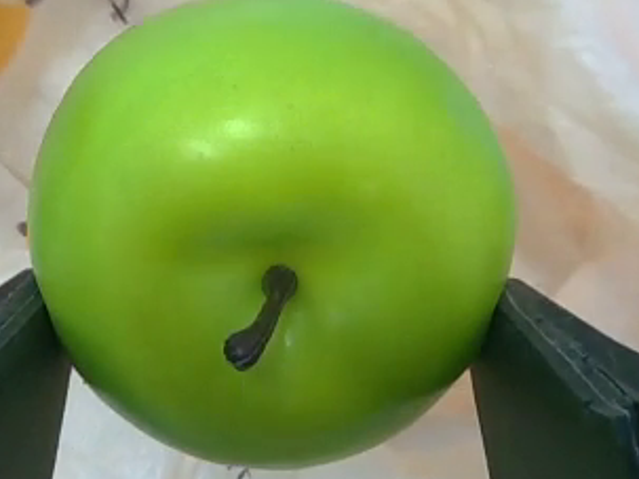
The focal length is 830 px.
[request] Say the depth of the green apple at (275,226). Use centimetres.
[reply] 11.0 cm.
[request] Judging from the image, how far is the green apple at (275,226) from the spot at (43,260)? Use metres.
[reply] 0.036 m.
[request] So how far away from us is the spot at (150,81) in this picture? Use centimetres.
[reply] 11.0 cm.
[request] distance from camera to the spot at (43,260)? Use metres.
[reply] 0.119 m.
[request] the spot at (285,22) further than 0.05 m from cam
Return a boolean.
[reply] True
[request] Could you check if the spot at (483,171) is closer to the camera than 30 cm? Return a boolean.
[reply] True
